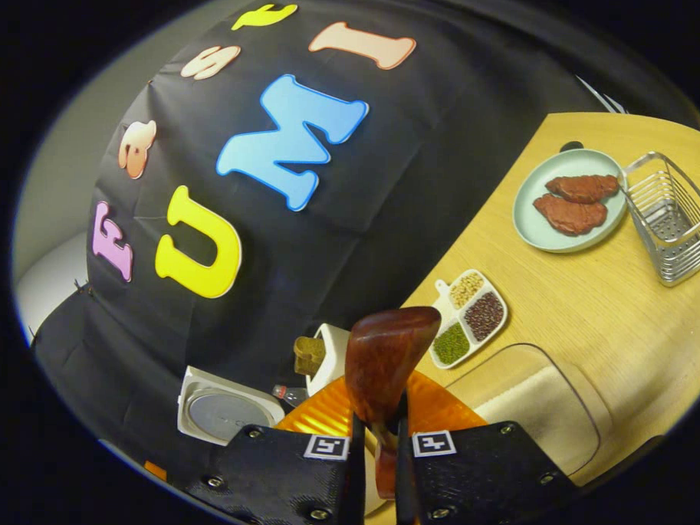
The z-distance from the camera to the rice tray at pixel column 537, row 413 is 158 mm.
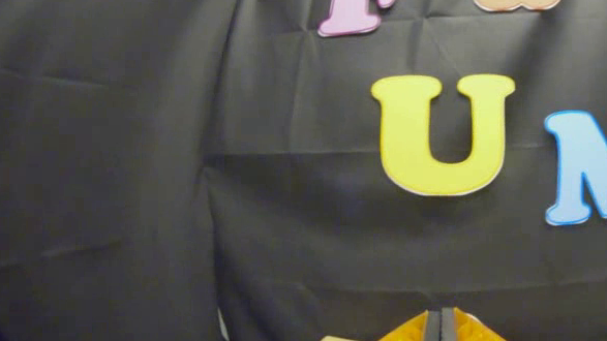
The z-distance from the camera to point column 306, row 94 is 945 mm.
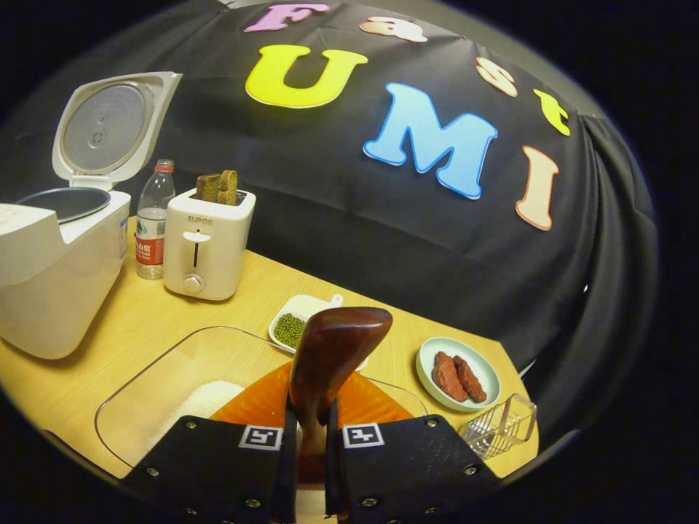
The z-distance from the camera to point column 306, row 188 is 568 mm.
